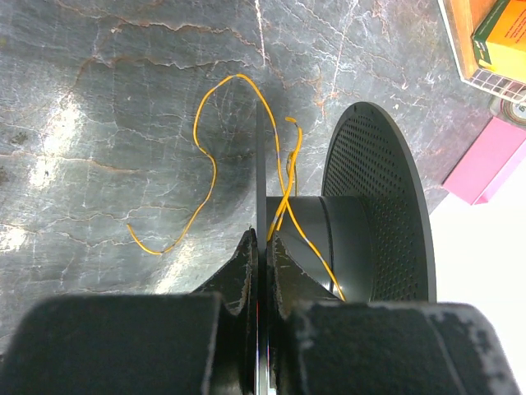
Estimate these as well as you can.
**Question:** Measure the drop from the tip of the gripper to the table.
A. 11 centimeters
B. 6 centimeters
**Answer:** A.

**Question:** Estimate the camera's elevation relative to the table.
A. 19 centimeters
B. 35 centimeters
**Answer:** A.

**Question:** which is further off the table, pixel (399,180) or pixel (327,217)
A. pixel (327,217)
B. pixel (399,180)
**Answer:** B.

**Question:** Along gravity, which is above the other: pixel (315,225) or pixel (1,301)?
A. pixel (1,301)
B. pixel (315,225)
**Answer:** B.

